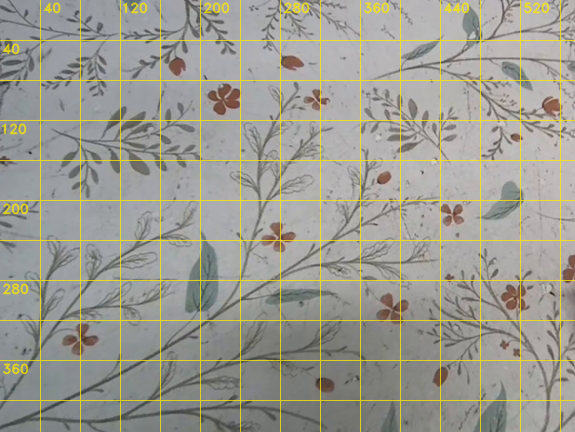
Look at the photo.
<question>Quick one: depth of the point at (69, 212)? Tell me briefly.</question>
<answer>About 0.280 m from the camera.</answer>
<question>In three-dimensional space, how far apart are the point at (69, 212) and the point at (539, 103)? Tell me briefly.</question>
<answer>Around 0.236 m.</answer>
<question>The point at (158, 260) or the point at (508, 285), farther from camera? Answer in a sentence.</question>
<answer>The point at (158, 260) is deeper.</answer>
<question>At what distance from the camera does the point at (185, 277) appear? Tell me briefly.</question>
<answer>Estimated at 0.257 m.</answer>
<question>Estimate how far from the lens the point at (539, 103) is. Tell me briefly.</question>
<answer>0.267 m, roughly.</answer>
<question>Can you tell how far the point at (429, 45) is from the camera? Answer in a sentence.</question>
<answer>The point at (429, 45) sits about 0.294 m away.</answer>
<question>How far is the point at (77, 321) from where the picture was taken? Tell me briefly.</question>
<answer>0.256 m or so.</answer>
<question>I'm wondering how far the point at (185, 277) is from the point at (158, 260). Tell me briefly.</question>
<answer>About 0.014 m, straight-line.</answer>
